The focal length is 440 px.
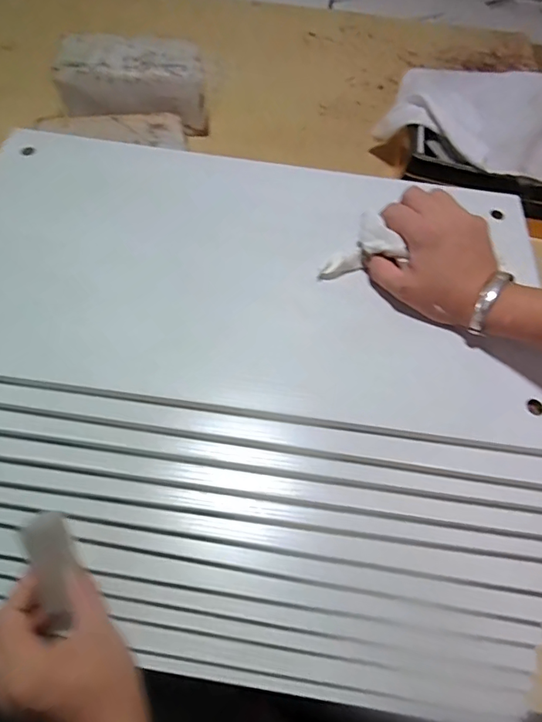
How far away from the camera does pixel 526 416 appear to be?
1.161 feet

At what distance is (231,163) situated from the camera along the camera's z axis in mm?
465

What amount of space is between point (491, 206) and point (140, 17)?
796 mm

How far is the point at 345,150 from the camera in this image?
28.45 inches

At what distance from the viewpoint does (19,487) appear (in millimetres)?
349

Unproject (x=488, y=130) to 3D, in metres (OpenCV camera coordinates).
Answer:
(0.310, -0.328, 0.622)

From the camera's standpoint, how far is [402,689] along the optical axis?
0.359m

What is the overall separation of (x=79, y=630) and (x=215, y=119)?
2.395 feet

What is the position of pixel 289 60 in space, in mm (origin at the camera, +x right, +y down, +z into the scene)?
(35, -563, 819)

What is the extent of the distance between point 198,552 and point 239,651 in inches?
3.58

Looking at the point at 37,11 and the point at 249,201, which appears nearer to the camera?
the point at 249,201

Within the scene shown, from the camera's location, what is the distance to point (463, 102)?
0.616 metres

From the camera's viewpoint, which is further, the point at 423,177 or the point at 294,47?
the point at 294,47

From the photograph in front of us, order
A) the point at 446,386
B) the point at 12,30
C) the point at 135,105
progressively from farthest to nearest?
the point at 12,30 → the point at 135,105 → the point at 446,386

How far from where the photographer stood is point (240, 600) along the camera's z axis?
0.361m

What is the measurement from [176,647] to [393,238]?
1.268ft

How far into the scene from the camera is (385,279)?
38.4 centimetres

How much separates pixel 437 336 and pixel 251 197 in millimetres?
231

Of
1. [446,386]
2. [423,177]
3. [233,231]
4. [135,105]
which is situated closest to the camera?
[446,386]

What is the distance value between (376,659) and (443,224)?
1.199ft

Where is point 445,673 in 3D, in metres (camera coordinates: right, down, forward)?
(0.143, 0.256, 0.359)

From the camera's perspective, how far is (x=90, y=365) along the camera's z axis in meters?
0.379

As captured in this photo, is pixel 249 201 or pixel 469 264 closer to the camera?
pixel 469 264
